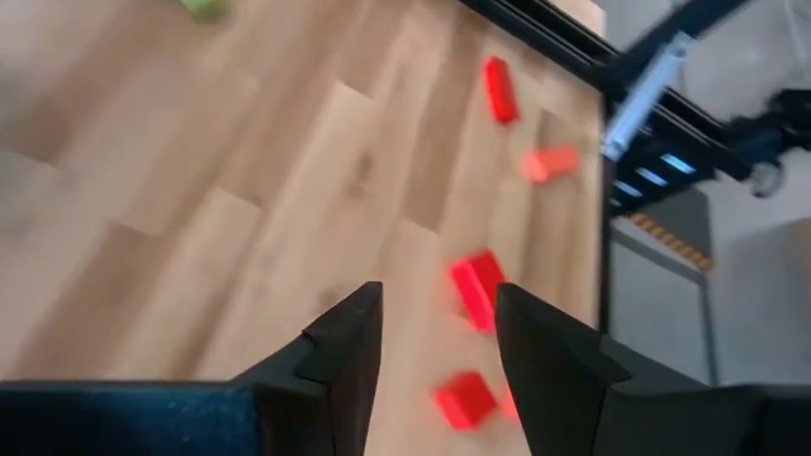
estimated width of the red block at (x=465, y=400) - 4 centimeters
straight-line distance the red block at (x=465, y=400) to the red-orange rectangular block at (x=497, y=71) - 34 centimeters
